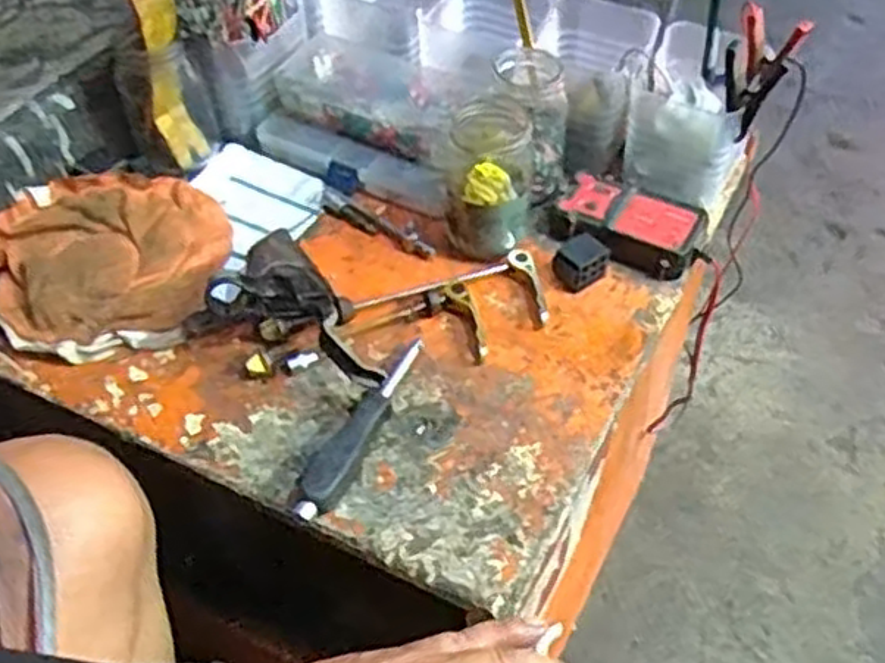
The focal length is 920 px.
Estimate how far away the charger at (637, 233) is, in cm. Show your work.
Opposite edges: (555, 203), (696, 254)
Actual size across the view ≈ 11.1 cm
Apparent size = √((696 − 555)² + (254 − 203)²) = 150 px
Depth = focal length × actual size / apparent size = 920 × 11.1 / 150 = 68.1 cm
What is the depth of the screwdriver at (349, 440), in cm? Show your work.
Opposite edges: (423, 344), (296, 517)
Actual size across the view ≈ 13.3 cm
Apparent size = √((423 − 296)² + (517 − 344)²) = 215 px
Depth = focal length × actual size / apparent size = 920 × 13.3 / 215 = 56.9 cm
